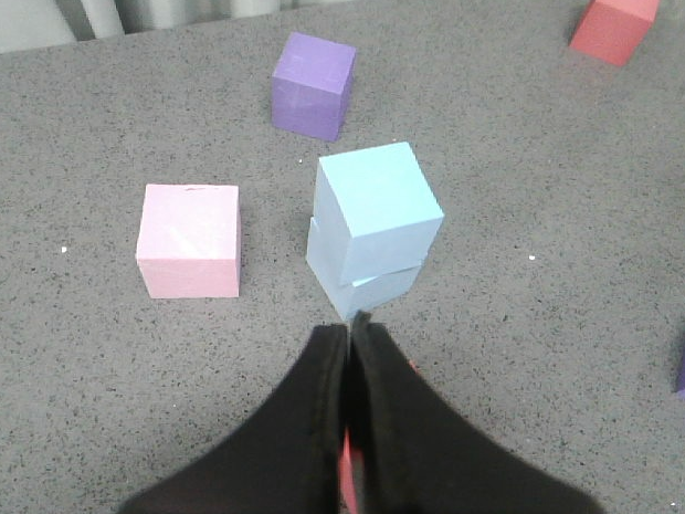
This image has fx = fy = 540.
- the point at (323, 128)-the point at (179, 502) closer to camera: point at (179, 502)
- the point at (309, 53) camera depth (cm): 45.8
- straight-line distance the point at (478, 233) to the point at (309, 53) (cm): 21.1
